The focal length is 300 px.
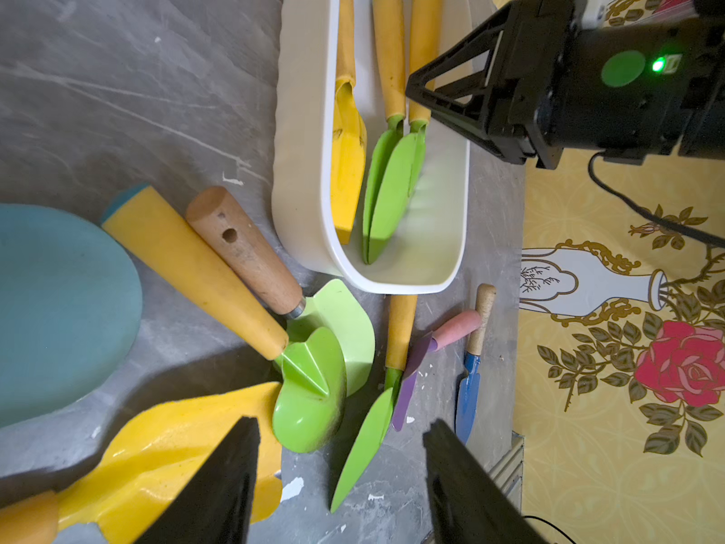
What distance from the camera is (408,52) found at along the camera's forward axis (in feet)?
0.836

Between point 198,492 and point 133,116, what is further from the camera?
point 133,116

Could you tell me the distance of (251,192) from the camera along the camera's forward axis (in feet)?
0.589

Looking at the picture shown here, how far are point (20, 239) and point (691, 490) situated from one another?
84.9 cm

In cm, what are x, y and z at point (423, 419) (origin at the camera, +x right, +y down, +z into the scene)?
(6.6, 15.5, 35.2)

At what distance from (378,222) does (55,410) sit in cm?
20.5

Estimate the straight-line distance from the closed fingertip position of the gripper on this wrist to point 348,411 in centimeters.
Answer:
17.0

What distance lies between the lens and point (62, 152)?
0.113 meters

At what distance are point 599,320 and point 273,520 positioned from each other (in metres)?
0.660

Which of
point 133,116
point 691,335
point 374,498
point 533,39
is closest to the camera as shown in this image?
point 133,116

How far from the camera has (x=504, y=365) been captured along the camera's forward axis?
1.889ft

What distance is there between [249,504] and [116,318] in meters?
0.097

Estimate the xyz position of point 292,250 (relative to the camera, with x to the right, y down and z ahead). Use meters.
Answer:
(-0.044, -0.012, 0.185)

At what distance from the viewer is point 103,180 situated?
0.123m

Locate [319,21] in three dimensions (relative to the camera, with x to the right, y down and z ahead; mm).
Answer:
(-22, -115, 144)

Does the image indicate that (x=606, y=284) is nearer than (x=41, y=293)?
No

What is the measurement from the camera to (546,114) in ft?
0.556

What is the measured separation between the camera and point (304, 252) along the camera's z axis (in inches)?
6.87

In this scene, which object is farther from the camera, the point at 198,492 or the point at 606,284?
the point at 606,284

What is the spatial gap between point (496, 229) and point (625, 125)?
373 millimetres

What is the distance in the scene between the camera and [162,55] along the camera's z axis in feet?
0.456

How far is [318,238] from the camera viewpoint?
0.492 feet

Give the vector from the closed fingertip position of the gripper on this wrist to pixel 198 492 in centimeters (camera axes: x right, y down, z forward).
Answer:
(-2.6, -0.4, -3.4)

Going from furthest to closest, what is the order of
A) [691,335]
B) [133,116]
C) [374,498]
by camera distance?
1. [691,335]
2. [374,498]
3. [133,116]

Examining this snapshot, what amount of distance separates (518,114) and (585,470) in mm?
708

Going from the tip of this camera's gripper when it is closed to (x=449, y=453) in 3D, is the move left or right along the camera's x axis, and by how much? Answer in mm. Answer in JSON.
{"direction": "right", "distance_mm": 31}

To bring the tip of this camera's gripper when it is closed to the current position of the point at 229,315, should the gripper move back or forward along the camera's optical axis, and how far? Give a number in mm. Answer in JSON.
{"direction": "forward", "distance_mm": 48}
